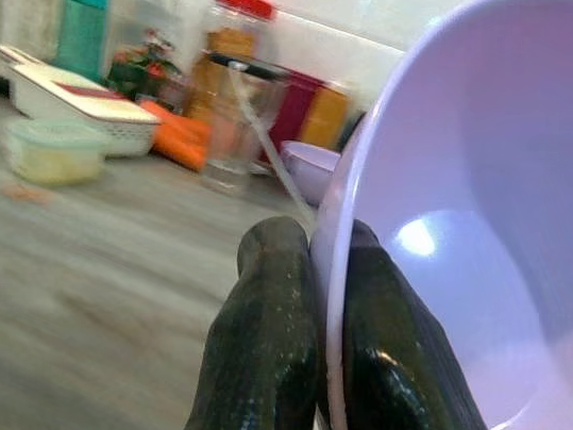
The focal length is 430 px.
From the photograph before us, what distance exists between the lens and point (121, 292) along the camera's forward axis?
27.2cm

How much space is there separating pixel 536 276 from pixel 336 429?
111 mm

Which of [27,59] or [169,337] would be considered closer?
[169,337]

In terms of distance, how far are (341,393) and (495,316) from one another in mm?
99

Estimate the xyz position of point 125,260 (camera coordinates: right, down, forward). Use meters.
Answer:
(-0.118, 0.033, 0.308)

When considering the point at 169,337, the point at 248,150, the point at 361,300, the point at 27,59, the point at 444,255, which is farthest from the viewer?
the point at 27,59

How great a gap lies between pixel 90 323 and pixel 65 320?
0.014 meters

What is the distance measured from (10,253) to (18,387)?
4.52 inches

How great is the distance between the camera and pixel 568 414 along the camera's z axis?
141mm

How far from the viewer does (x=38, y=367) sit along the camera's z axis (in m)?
0.200

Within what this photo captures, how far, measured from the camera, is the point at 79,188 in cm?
39.2

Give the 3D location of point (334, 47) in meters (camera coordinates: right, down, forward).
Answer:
(0.088, -0.312, 0.808)

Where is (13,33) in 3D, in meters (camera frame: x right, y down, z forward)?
(-0.562, -0.373, 0.858)

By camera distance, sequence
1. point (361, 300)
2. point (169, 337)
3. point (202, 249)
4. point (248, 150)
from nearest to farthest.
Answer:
point (361, 300) → point (169, 337) → point (202, 249) → point (248, 150)

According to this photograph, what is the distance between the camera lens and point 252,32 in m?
0.773

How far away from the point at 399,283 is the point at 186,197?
1.379 feet

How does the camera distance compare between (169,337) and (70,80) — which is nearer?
(169,337)

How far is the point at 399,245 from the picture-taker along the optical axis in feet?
0.418

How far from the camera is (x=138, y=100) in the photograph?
2.339ft

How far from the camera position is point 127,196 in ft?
1.351

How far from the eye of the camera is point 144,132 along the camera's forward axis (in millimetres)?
523

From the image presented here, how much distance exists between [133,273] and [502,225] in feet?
0.784

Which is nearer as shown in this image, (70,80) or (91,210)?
(91,210)
